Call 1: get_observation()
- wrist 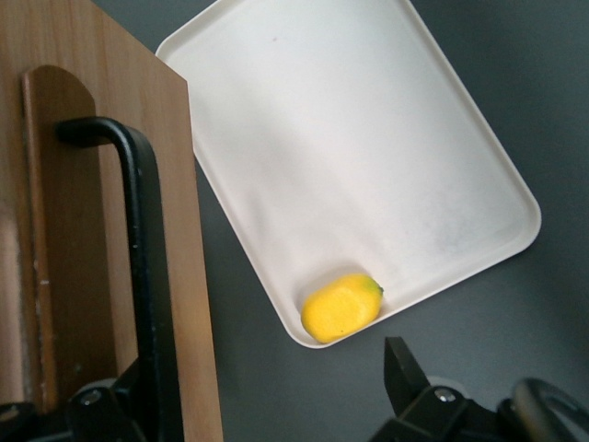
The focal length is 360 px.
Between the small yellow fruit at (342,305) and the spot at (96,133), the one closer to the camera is the spot at (96,133).
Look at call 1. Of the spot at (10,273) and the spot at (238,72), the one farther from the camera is the spot at (238,72).
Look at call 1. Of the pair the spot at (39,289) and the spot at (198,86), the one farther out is the spot at (198,86).
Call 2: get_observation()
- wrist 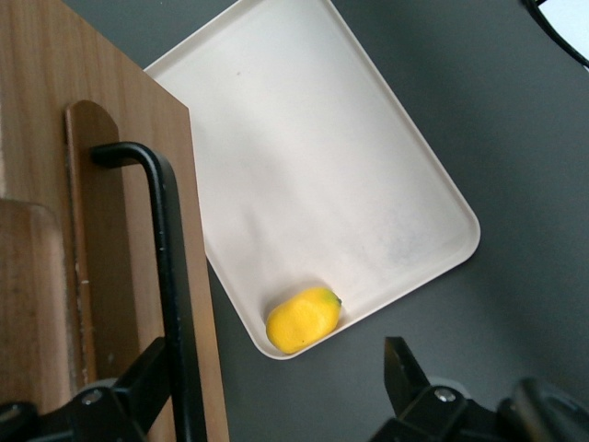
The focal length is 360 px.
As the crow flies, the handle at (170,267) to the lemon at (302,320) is 230 millimeters.
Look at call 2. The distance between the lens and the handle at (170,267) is 136 millimeters.
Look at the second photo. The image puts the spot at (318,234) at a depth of 391 millimeters.
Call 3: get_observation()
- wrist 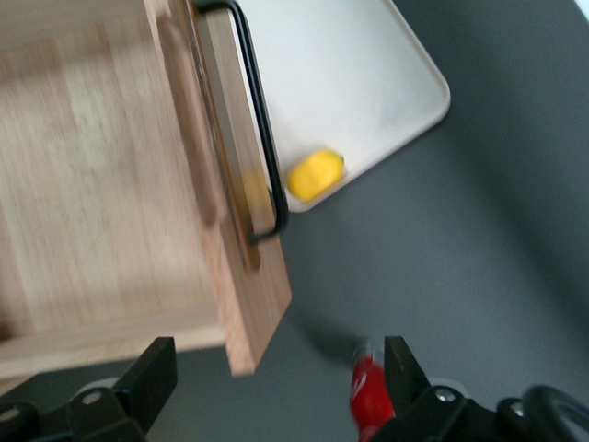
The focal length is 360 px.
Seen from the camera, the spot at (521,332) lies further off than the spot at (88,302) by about 149 millimeters.
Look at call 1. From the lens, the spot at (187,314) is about 200 millimeters away.
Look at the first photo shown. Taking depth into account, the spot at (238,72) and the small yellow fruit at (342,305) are 272 millimeters apart.
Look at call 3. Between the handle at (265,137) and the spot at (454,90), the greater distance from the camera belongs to the spot at (454,90).
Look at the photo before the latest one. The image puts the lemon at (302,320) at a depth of 346 millimeters.
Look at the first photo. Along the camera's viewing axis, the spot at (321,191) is 371 millimeters out.
